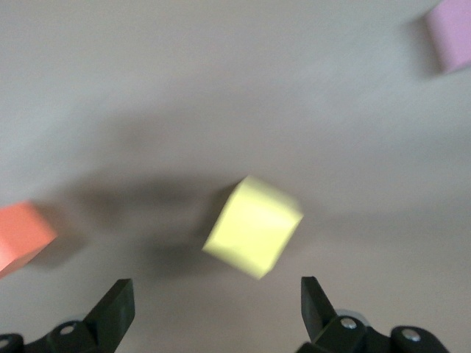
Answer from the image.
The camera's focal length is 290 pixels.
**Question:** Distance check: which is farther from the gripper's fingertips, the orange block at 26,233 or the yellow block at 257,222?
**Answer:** the orange block

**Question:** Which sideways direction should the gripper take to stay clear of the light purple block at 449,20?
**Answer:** left

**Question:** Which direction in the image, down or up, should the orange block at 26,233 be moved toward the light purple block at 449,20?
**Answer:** up

